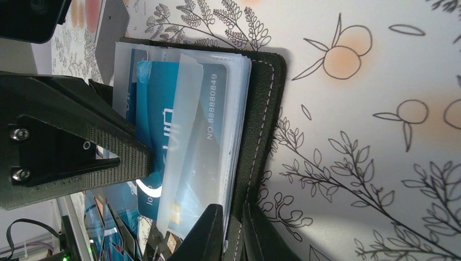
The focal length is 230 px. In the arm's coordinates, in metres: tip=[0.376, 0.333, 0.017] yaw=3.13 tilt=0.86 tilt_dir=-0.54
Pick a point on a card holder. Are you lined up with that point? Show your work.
Card holder: pixel (266, 125)
Going straight down, the gripper lands at: (240, 214)
Gap right in the image ≈ 0.015 m
Gap up in the image ≈ 0.037 m
Image right, in the arm's axes = (cos(yaw), sin(yaw)) = (cos(3.13), sin(3.13)) = (-1.000, 0.012)
Image up, in the arm's axes = (-sin(yaw), cos(yaw)) = (-0.012, -1.000)
Move = gap right × image right + gap up × image up = 0.015 × (-1.000, 0.012) + 0.037 × (-0.012, -1.000) = (-0.015, -0.037) m
Target = tip + move = (0.376, 0.333) + (-0.015, -0.037) = (0.361, 0.296) m
Distance to move = √((-0.015)² + (-0.037)²) = 0.040 m
Lined up (within 0.02 m)? 0.040 ≥ 0.02, so no
